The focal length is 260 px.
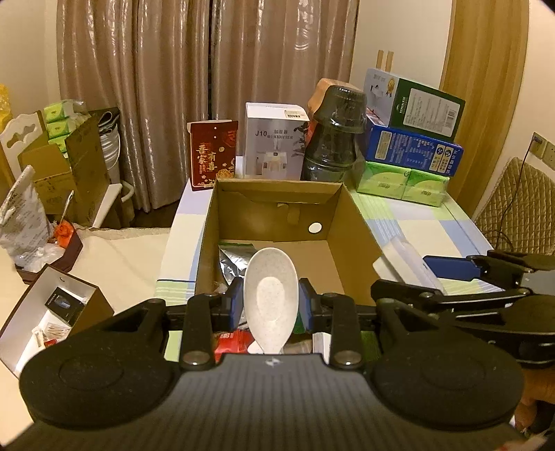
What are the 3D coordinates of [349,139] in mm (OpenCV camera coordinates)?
(176, -185, 556)

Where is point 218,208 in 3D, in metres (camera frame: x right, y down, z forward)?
(-0.091, -0.021, 0.430)

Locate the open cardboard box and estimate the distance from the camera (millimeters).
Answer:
(350,222), 386 millimeters

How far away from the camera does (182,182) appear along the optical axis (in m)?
1.71

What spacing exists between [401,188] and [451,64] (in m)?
0.49

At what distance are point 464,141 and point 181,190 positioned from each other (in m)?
1.70

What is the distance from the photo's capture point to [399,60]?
82.4cm

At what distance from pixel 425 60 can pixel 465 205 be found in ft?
2.27

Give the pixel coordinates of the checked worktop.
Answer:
(416, 229)

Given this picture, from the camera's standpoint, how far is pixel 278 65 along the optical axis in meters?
1.30

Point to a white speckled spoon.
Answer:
(271, 297)

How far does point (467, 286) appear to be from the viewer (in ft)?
1.36

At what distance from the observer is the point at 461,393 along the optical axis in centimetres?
3.7

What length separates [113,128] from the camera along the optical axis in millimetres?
1146

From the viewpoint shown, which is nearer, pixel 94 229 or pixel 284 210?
pixel 284 210

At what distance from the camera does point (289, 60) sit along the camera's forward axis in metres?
1.28

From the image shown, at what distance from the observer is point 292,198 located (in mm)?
425

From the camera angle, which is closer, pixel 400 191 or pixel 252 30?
pixel 400 191

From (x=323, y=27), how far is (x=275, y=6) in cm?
29.8

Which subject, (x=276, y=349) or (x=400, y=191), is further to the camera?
(x=400, y=191)
